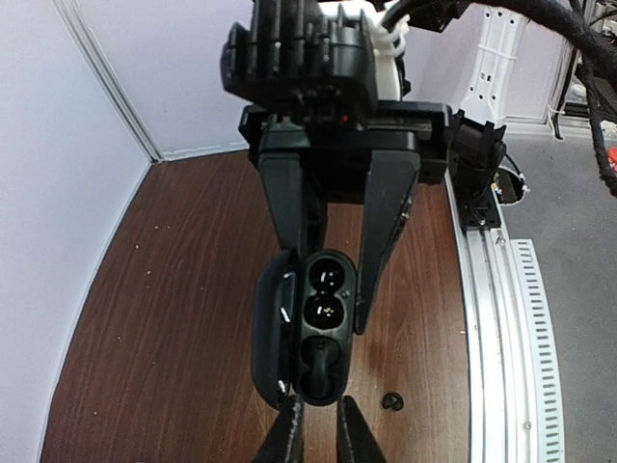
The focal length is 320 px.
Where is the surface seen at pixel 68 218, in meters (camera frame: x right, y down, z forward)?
(-0.524, -0.048, 0.547)

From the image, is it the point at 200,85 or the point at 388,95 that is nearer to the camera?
the point at 388,95

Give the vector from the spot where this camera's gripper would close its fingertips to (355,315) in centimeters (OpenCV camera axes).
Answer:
(1.4, -2.3, 3.6)

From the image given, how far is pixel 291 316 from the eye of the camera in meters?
0.122

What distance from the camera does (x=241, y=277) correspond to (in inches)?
20.17

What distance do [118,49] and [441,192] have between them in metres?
0.763

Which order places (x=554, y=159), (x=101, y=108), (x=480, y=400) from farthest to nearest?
1. (x=101, y=108)
2. (x=554, y=159)
3. (x=480, y=400)

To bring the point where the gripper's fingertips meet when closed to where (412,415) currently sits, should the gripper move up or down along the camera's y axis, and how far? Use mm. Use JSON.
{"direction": "down", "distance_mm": 159}

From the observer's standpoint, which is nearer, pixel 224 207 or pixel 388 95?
pixel 388 95

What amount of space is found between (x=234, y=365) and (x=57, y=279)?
1.399ft

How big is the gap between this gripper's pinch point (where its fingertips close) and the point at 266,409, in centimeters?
34.2

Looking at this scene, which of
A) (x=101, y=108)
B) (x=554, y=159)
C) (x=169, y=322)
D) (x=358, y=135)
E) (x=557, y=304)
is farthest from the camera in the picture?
(x=101, y=108)

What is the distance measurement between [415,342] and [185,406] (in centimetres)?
33.4

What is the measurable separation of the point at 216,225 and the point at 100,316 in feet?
0.971

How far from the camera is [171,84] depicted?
640 mm

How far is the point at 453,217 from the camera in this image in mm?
501

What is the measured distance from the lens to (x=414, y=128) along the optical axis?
0.130 meters

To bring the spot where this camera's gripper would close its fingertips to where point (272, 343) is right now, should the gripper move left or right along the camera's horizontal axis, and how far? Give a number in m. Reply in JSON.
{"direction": "left", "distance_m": 0.018}

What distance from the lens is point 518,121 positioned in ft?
1.968

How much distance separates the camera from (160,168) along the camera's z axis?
75.5 centimetres

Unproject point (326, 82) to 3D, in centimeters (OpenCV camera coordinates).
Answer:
(0.2, -3.4, 6.5)

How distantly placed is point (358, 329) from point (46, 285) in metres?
0.653

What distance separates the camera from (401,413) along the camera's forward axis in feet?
1.152

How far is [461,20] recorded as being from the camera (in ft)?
1.550

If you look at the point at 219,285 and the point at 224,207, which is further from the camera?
the point at 224,207

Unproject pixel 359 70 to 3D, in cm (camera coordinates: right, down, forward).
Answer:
(0.9, -3.6, 6.2)

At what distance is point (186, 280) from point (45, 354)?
1.139 feet
